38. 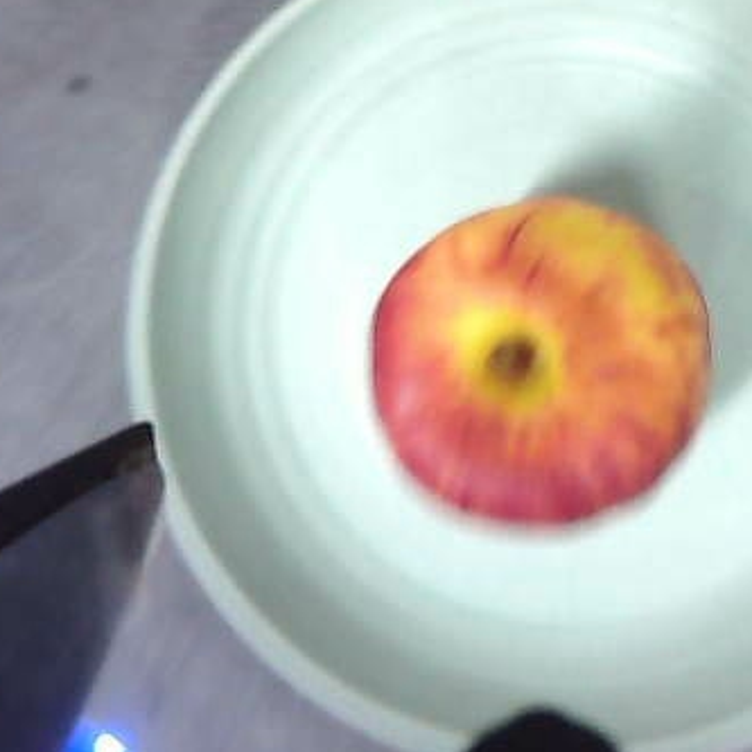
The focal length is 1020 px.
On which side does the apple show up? Right.
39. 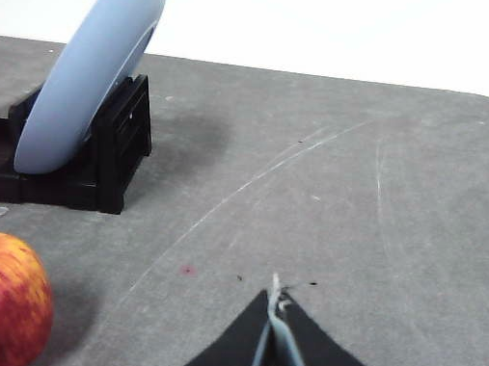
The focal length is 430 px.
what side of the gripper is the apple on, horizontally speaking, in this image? Left.
